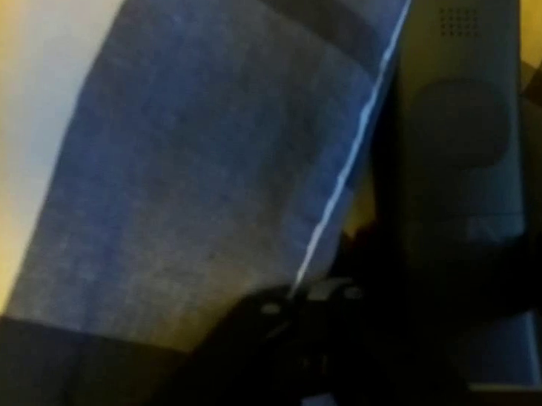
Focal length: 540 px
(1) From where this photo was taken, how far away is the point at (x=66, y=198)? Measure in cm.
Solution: 10.6 centimetres
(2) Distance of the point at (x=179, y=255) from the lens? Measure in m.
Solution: 0.116 metres
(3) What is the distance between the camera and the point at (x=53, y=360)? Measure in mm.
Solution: 105 millimetres
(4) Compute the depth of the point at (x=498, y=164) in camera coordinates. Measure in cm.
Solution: 14.9 centimetres
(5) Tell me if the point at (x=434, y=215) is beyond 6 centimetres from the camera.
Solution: yes
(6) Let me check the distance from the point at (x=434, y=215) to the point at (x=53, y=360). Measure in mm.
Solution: 98 millimetres
